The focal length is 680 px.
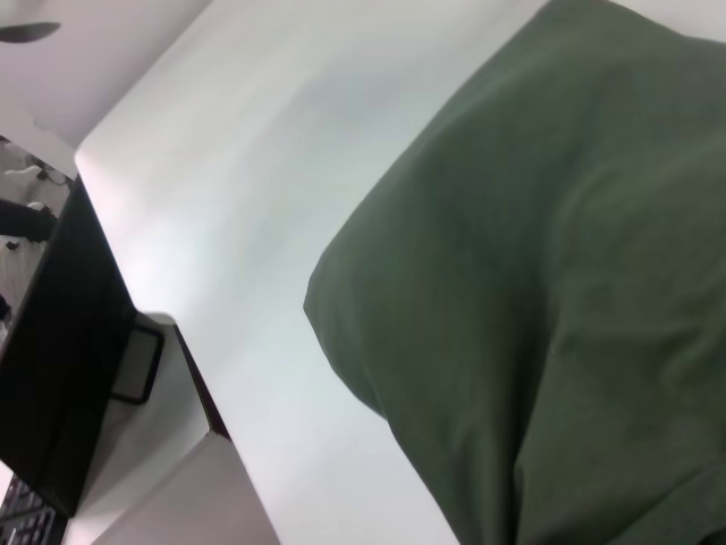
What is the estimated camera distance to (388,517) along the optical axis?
291 millimetres

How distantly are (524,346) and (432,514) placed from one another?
77 mm

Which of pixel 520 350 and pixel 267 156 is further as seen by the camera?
pixel 267 156

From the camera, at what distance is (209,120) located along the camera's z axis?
2.120 ft

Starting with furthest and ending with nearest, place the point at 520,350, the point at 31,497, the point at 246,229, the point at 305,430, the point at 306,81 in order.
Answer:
the point at 31,497 > the point at 306,81 > the point at 246,229 > the point at 305,430 > the point at 520,350

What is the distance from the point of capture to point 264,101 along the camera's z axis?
1.953ft

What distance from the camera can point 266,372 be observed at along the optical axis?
39.1 centimetres

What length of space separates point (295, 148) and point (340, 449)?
26.4 cm

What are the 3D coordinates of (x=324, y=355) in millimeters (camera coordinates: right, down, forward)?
(-24, 43, 369)

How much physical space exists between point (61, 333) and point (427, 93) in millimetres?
535

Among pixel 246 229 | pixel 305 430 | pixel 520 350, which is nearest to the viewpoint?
pixel 520 350

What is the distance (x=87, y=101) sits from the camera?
843 millimetres

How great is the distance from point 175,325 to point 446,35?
0.283 meters

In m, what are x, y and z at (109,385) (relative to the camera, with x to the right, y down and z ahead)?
(-0.320, 0.135, 0.854)

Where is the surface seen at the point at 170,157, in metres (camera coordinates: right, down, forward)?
(-0.188, -0.113, 0.653)

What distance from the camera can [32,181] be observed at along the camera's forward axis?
3.011 meters

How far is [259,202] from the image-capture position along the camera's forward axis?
1.654 ft

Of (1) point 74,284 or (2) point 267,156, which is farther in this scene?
(1) point 74,284

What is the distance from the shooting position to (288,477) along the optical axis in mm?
336

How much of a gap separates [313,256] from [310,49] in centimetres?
25.5

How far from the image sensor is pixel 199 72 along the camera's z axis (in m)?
0.738

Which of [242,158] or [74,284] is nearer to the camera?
[242,158]

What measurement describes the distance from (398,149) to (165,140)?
1.114 ft
